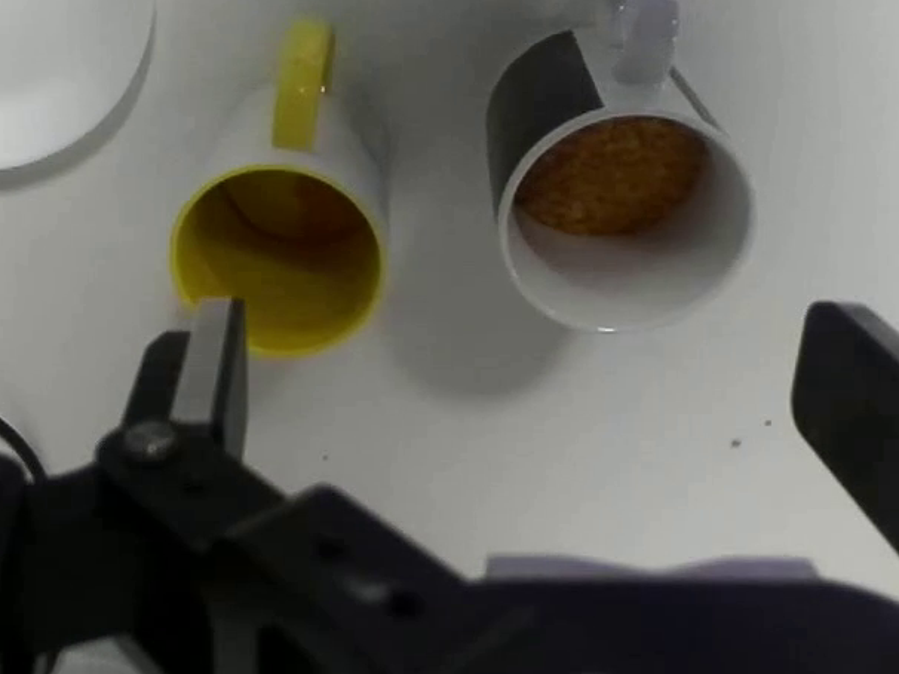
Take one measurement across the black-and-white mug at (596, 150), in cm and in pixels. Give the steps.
True span ≈ 12.1 cm
Opposite edges: (548, 36), (669, 320)
Span in the image = √((669 - 548)² + (320 - 36)²) = 309 px
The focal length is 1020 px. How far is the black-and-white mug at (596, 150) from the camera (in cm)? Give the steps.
Distance = focal length · true span / span in the image = 1020 · 12.1 / 309 = 39.9 cm
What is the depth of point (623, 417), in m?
0.502
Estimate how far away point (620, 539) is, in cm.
53.6
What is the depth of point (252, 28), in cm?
43.0
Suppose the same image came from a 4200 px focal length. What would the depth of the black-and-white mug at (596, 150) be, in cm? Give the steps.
Distance = focal length · true span / span in the image = 4200 · 12.1 / 309 = 164.5 cm
